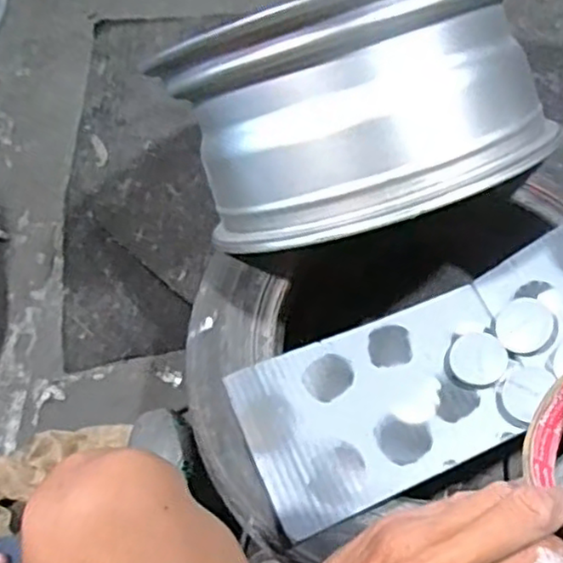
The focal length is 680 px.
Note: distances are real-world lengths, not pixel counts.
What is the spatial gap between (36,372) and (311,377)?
462 mm

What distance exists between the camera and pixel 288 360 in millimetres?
706

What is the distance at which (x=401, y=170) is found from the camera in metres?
0.61

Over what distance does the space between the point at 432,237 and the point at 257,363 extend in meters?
0.33

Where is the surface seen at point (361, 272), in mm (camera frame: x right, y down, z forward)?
(112, -9, 909)

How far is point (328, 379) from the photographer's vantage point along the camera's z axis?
0.68 meters

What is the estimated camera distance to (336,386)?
679 millimetres

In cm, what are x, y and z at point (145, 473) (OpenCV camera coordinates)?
(-8.0, 12.0, 43.4)

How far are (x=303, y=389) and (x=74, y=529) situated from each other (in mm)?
308

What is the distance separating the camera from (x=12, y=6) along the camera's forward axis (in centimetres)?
131.3

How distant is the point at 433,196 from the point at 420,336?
161 mm

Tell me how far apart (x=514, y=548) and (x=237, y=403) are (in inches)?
18.32

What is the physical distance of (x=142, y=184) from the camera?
3.517ft

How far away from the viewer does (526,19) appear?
3.323ft

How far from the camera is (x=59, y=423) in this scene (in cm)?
94.1

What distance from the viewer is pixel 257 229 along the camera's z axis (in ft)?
2.30

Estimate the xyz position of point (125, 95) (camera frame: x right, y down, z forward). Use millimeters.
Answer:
(-229, -282, 1172)
